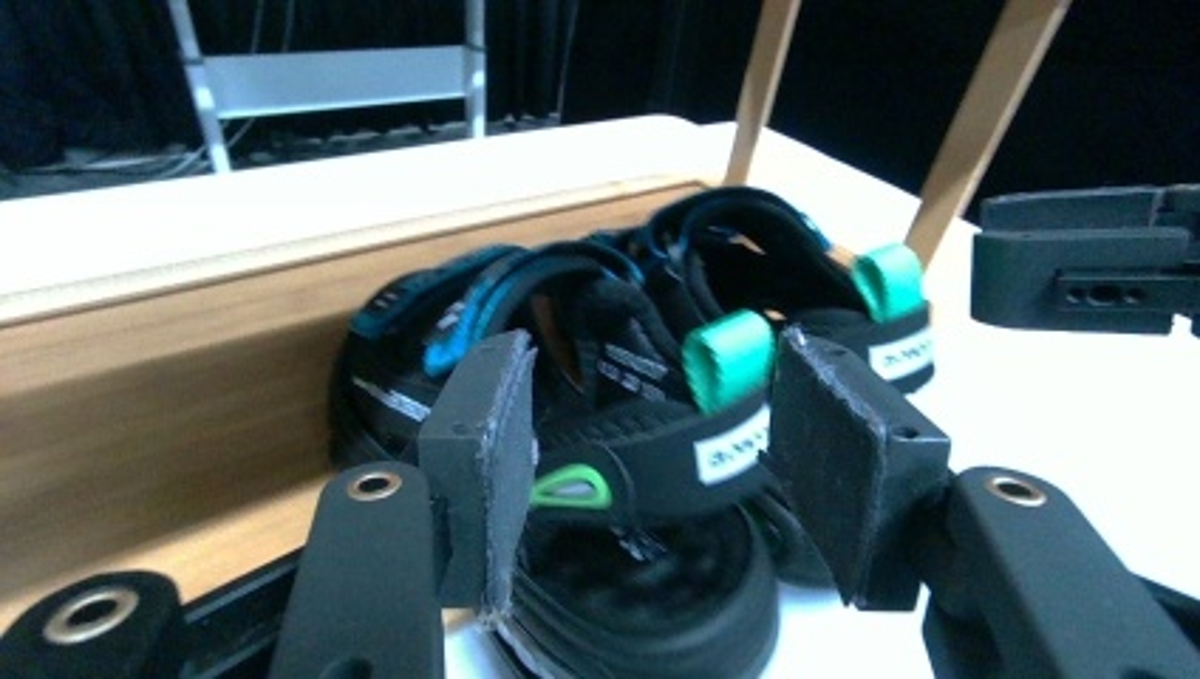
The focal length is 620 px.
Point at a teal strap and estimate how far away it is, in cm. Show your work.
Pixel: (725, 346)
Endpoints: (713, 324), (749, 395)
Span in pixels = √((749 - 713)² + (395 - 324)²) = 80 px
Physical span ≈ 1.7 cm
Depth = focal length × physical span / span in pixels = 620 × 1.7 / 80 = 13.2 cm
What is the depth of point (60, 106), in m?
1.66
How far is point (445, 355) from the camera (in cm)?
15.7
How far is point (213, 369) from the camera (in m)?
0.24
